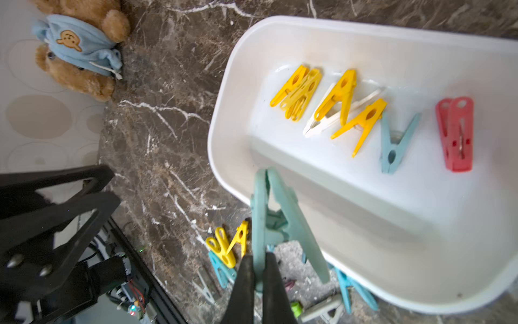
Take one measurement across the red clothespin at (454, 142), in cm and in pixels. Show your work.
True size ~ 5.5 cm
Endpoints: (454, 98), (454, 172)
Size in the image = 172 - 98 = 74 px
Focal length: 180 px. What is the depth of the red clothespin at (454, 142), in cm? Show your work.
Depth = focal length * true size / size in the image = 180 * 5.5 / 74 = 13.4 cm
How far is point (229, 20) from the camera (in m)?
0.27
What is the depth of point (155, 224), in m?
0.38
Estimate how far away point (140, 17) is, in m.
0.38
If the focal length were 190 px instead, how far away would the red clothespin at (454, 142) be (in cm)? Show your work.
Depth = focal length * true size / size in the image = 190 * 5.5 / 74 = 14.1 cm
